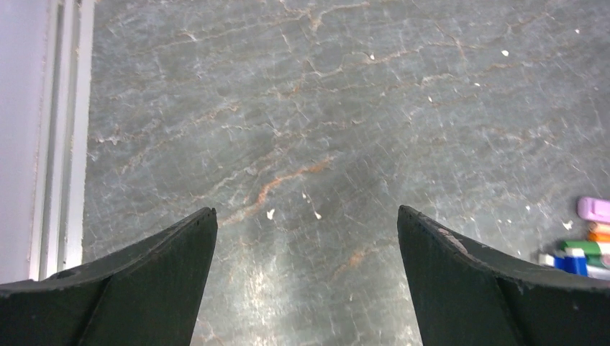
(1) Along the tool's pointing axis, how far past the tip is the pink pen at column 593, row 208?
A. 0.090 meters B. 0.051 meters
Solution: A
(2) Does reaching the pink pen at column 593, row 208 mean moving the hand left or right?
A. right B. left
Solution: A
